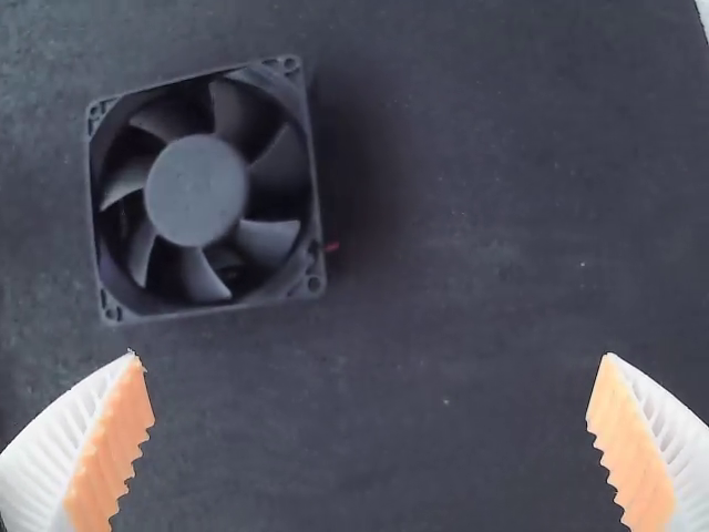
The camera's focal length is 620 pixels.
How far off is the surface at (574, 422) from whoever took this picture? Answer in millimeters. 257 mm
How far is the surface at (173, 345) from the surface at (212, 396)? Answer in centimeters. 2.9 cm
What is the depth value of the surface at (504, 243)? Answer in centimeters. 25.3 cm
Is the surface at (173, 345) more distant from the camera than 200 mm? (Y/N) Y
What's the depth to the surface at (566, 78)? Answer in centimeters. 24.8 cm
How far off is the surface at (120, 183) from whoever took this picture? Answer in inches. 9.0 in
